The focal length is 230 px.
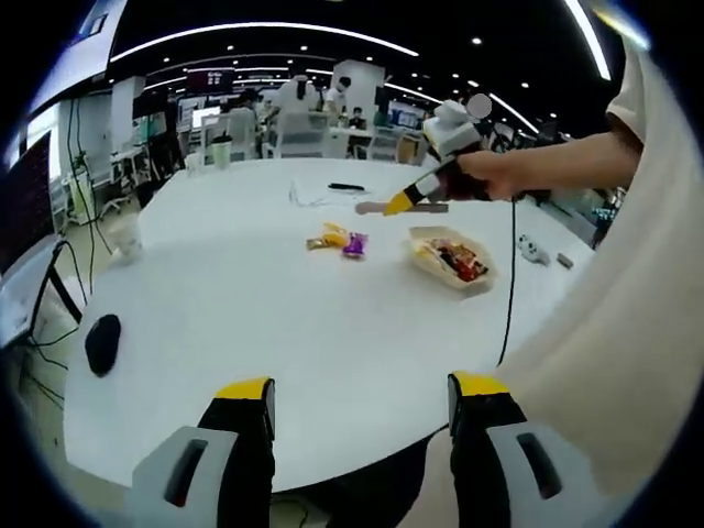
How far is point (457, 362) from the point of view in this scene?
11.20 inches

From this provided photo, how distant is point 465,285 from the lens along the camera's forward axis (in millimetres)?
389

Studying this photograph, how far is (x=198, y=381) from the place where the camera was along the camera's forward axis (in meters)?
0.20

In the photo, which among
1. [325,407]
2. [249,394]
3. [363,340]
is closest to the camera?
[249,394]

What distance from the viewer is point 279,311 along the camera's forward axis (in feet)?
1.02

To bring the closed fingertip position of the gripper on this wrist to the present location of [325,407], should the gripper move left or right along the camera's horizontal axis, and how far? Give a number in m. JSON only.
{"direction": "left", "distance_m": 0.031}

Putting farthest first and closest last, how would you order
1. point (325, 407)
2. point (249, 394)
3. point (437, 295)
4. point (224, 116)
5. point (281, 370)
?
point (224, 116)
point (437, 295)
point (281, 370)
point (325, 407)
point (249, 394)

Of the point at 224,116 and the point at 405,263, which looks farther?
the point at 224,116

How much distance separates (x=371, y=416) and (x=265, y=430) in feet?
0.59

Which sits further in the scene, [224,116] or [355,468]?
[224,116]

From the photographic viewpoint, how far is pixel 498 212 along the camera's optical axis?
2.987ft

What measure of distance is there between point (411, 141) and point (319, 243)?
4224 millimetres

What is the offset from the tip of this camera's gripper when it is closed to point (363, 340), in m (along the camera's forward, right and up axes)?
(0.173, 0.011, -0.043)

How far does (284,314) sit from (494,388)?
0.28 m

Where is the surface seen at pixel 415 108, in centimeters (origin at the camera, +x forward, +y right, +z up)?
(463.2, 143.3, 395.4)

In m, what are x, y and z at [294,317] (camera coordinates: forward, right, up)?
(0.309, -0.086, -0.066)

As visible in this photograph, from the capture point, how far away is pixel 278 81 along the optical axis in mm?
4026

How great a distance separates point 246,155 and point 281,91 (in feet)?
2.44

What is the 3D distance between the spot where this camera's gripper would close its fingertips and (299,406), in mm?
142

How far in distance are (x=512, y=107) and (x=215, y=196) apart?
20.479 ft

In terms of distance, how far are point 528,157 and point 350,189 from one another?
575 millimetres

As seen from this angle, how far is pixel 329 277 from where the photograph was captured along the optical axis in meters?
0.39

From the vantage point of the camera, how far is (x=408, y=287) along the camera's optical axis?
1.301 feet

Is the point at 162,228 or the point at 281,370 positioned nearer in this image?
the point at 281,370

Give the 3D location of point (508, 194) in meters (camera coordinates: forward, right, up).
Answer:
(0.262, 0.210, 0.104)

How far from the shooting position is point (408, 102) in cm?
460.1

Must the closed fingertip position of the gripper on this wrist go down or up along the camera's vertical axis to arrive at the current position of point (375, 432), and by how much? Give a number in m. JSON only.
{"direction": "down", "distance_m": 0.120}
